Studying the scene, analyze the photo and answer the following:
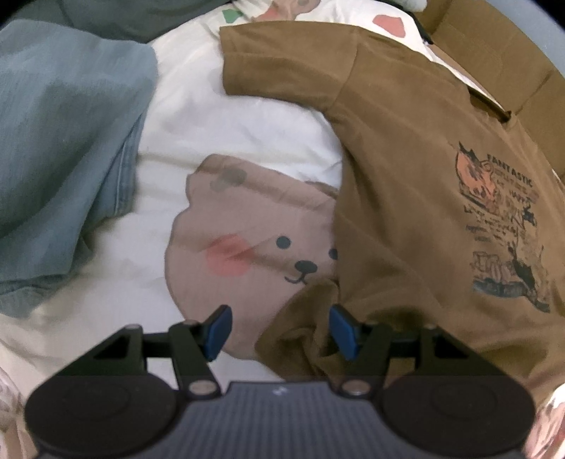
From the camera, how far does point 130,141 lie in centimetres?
20.7

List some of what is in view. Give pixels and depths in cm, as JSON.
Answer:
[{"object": "white bedcover", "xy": [226, 127], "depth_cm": 23.1}, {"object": "brown T-shirt", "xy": [406, 198], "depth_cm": 22.1}]

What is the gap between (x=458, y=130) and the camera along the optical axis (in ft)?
0.93

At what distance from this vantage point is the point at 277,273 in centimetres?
19.8

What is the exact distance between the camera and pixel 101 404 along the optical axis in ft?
0.14

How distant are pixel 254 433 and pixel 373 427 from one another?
0.97 inches

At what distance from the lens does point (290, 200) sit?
217mm

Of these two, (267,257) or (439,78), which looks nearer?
(267,257)

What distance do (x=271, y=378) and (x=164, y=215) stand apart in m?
0.15

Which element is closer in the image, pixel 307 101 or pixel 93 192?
pixel 93 192

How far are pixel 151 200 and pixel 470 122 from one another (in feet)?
1.47

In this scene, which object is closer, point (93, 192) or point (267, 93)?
point (93, 192)

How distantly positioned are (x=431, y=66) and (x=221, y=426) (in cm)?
50.7

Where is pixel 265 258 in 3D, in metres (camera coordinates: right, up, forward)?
(-0.015, -0.010, 0.200)

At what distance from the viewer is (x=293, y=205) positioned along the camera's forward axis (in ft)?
0.71

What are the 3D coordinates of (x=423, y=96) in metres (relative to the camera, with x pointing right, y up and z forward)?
(0.199, 0.215, 0.288)

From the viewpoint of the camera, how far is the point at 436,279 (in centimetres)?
19.0

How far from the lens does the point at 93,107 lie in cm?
16.2
